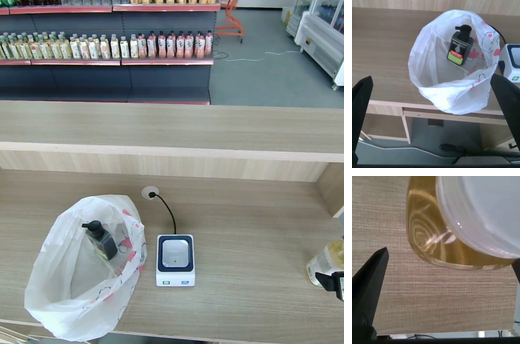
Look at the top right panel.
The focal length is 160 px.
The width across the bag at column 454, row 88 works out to 25.0 cm.
